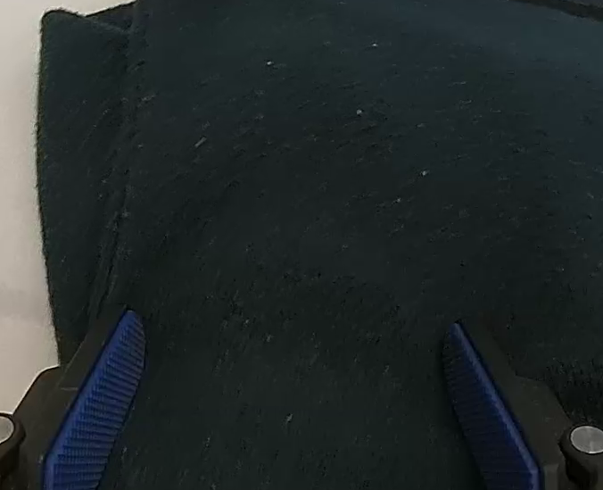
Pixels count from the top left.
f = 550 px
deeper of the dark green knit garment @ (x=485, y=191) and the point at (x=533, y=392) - The dark green knit garment @ (x=485, y=191)
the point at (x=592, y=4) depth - 0.200 meters
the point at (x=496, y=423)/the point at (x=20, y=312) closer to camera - The point at (x=496, y=423)
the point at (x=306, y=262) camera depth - 0.113 meters
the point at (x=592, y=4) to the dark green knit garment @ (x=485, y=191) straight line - 0.144 meters
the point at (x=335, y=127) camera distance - 0.128 meters
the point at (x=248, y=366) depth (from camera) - 0.104 meters
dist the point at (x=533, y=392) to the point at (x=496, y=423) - 0.008 meters
